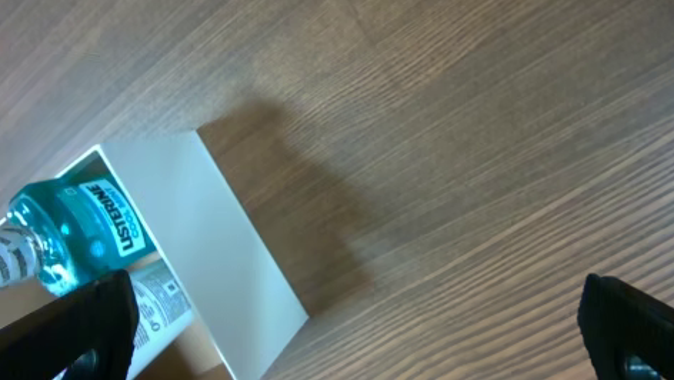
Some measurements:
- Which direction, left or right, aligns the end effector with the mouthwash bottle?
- left
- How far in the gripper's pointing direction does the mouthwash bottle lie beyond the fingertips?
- 145 mm
